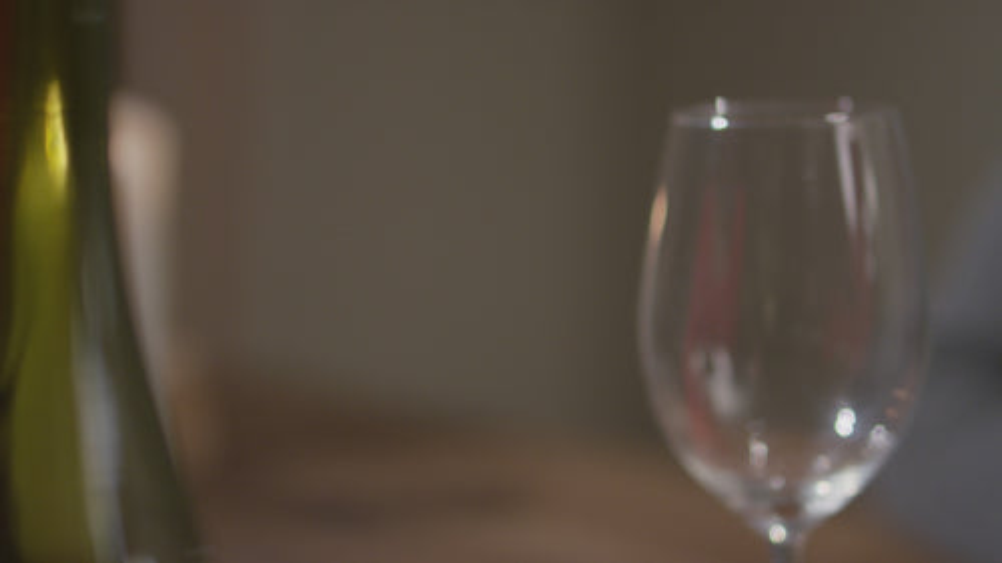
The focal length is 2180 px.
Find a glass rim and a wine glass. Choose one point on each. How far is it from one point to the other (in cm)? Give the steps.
Glass rim: pixel (778, 113), depth: about 57.7 cm
Wine glass: pixel (784, 303), depth: about 59.0 cm
Difference in the image plane: about 5.1 cm
Depth difference = 59.0 - 57.7 = 1.3 cm
Distance = sqrt(difference in the image plane^2 + depth difference^2) = sqrt(5.1^2 + 1.3^2) = 5.3 cm
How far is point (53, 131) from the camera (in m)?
0.569
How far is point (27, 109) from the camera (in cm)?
56.8
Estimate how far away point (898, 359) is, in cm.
57.8
